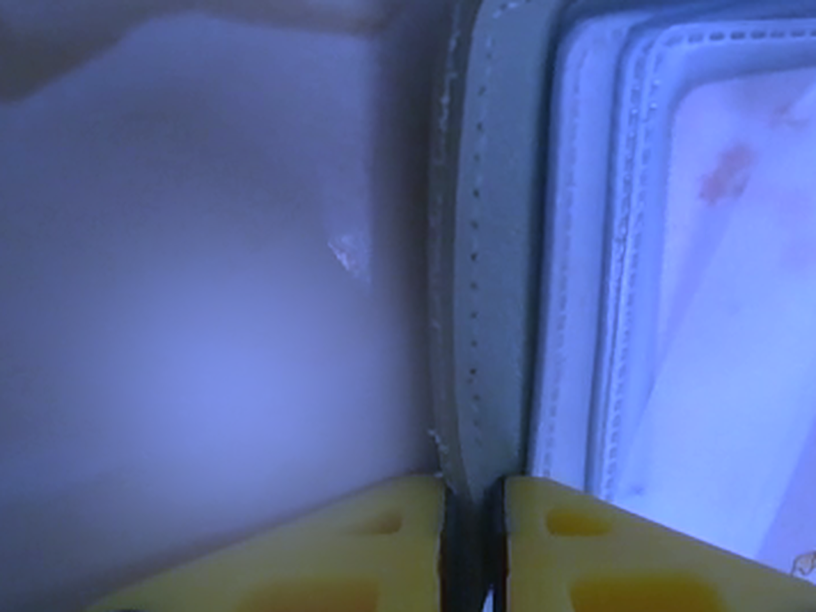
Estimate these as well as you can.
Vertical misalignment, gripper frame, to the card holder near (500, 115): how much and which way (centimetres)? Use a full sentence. Relative to where the jaws point in the wrist view, the card holder near (500, 115) is 4.5 centimeters up.
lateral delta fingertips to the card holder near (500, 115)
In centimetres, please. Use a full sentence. The lateral shift required before the jaws line up with the card holder near (500, 115) is 0.2 centimeters right.
